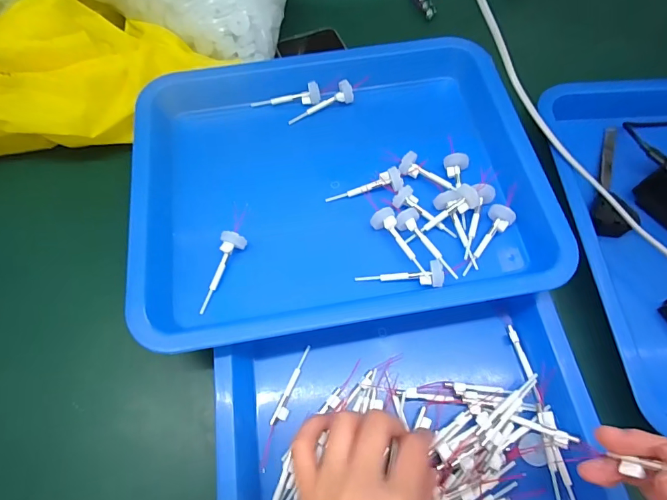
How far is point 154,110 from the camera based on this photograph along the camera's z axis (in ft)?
1.18

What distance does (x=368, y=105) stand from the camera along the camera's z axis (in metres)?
0.39

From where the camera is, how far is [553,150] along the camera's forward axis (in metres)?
0.37

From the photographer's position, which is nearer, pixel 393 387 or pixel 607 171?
pixel 393 387

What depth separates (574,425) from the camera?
283mm

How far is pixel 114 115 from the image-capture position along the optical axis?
15.06 inches

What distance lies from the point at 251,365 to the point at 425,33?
438mm

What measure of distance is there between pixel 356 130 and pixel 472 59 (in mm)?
128

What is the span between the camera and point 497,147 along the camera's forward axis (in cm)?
35.4

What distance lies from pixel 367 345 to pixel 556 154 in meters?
0.25

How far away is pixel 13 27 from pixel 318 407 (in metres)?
0.43

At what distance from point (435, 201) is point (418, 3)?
0.31 meters

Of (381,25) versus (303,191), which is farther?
(381,25)

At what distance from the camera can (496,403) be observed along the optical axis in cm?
30.2

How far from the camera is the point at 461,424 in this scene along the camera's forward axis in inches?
11.59

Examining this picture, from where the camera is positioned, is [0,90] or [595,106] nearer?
[0,90]

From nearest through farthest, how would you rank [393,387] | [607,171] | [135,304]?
1. [135,304]
2. [393,387]
3. [607,171]

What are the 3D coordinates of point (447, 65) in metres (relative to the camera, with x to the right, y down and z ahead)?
(0.109, -0.177, 0.386)

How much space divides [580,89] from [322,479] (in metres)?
0.42

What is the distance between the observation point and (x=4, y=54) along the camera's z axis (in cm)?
36.1

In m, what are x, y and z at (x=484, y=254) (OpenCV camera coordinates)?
(0.121, 0.004, 0.322)

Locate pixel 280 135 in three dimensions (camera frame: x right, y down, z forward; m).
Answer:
(-0.050, -0.109, 0.381)

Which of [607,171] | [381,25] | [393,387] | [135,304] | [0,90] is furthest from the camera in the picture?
[381,25]
